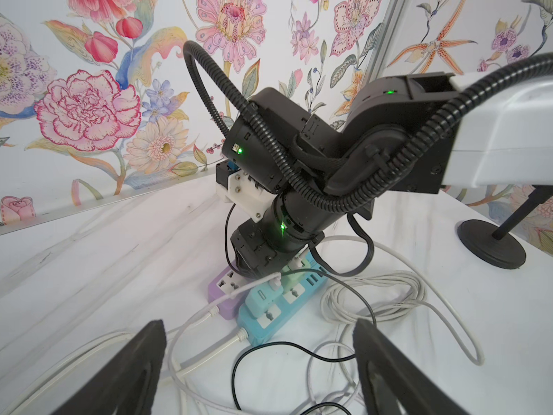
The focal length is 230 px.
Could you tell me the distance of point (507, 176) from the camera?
13.8cm

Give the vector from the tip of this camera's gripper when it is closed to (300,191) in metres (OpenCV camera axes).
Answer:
(0.024, -0.060, 0.085)

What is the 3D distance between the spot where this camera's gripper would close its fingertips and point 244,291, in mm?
241

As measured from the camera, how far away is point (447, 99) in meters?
0.133

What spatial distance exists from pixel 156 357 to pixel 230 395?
237 mm

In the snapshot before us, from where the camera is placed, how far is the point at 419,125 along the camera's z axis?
14.1cm

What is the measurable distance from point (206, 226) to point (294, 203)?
0.915 feet

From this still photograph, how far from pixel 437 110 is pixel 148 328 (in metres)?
0.169

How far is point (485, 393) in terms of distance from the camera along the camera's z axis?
320 mm

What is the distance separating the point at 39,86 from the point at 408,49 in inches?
33.08

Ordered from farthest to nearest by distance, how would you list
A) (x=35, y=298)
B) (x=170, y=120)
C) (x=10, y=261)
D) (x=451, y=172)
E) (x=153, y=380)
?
(x=170, y=120) > (x=10, y=261) > (x=35, y=298) > (x=451, y=172) > (x=153, y=380)

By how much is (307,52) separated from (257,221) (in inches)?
19.52

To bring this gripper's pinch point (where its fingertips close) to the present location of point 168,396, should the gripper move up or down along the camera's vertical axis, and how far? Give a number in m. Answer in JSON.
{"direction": "down", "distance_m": 0.149}

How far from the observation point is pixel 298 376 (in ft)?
0.963

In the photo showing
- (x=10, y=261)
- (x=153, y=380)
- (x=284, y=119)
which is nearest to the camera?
(x=153, y=380)

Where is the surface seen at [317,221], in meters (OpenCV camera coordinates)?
(0.034, 0.011, 0.202)

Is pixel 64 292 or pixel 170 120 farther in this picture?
pixel 170 120

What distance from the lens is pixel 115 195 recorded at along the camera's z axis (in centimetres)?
48.2

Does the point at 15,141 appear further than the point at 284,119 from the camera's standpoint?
Yes

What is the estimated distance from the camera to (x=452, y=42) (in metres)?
0.592

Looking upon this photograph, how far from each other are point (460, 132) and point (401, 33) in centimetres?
72.8

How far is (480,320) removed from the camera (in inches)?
15.41

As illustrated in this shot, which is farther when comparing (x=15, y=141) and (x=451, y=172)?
(x=15, y=141)

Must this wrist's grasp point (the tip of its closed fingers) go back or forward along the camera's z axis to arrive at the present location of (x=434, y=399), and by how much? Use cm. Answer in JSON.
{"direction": "back", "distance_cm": 3.4}

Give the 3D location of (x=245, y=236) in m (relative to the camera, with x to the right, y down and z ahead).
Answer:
(-0.036, 0.030, 0.263)

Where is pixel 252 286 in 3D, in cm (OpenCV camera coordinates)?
(-3.0, 9.0, 28.6)

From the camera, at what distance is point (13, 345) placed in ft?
0.863
